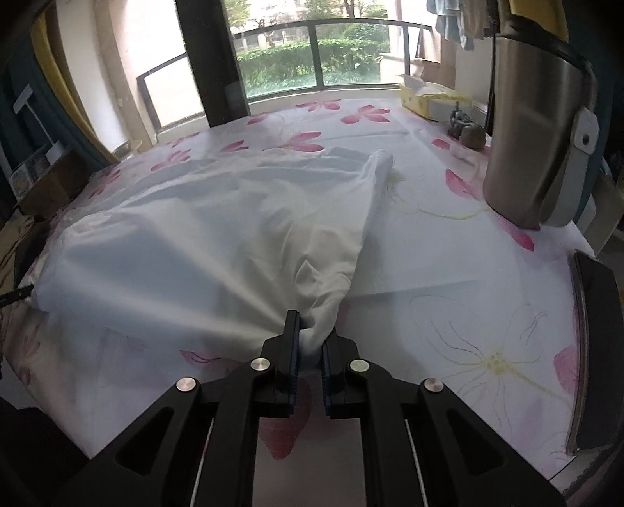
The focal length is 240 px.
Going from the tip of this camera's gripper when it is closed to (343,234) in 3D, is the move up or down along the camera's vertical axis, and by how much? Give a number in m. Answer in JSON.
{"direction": "up", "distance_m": 0.053}

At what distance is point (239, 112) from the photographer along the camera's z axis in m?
0.510

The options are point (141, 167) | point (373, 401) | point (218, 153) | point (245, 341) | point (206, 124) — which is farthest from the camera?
point (206, 124)

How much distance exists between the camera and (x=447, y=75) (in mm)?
1241

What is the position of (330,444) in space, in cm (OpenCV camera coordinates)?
(0.9, 8.8, 8.8)

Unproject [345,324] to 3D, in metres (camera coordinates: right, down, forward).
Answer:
(0.019, 0.036, 0.126)

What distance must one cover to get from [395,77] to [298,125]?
1883mm

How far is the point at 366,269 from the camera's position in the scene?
0.486ft

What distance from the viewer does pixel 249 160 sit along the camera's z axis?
280 mm

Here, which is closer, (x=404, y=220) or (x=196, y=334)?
(x=196, y=334)

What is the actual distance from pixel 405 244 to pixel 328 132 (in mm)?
233

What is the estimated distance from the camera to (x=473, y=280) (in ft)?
0.417

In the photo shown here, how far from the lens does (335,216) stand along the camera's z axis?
0.181 meters

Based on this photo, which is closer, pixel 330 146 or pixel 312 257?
pixel 312 257

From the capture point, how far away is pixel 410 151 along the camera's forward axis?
24.1 cm

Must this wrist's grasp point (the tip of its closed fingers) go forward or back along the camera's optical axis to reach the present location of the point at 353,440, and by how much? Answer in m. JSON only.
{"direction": "back", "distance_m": 0.041}

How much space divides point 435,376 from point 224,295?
0.128 m

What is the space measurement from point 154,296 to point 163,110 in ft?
7.516

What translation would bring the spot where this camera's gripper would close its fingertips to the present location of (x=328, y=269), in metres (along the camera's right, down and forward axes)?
(0.009, -0.030, 0.006)

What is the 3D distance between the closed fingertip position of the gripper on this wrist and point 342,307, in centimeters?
2.0

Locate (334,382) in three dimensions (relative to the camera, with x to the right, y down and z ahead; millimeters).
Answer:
(8, 42, 73)

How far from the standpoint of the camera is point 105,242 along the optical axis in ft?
0.513

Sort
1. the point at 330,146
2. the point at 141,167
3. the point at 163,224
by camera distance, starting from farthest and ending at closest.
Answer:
the point at 141,167, the point at 330,146, the point at 163,224

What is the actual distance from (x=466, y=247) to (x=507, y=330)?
6.7 centimetres

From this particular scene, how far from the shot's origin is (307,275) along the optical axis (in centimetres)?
13.6

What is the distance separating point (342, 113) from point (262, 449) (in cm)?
45.2

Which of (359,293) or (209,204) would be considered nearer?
(359,293)
